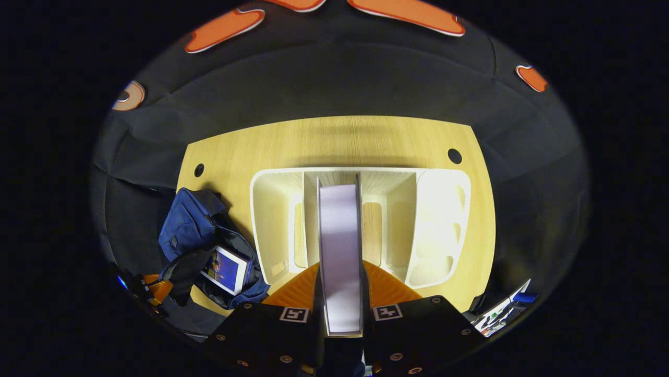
**Can you tell me whether point column 283, row 179 or the stiff book at pixel column 340, row 251 is closer to the camera? Tell me briefly.**
The stiff book at pixel column 340, row 251 sits closer.

**Find the distance between point column 446, row 232 and the camera. Tell me briefly.**
I'd estimate 222 mm.

**Camera-to-point column 375, row 85 range? Tell me briefly.**
Around 269 mm.

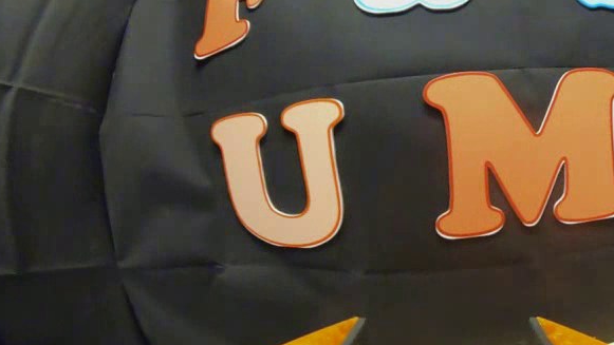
**Can you tell me whether point column 389, row 151 or point column 317, row 292 is closer to the camera? Tell me briefly.**
Point column 389, row 151 sits closer.

**Find the distance between point column 393, row 101 and the camera. Tell me briefly.**
I'd estimate 577 mm.

**Camera-to-point column 407, row 274 range? Tell me briefly.**
Around 612 mm.

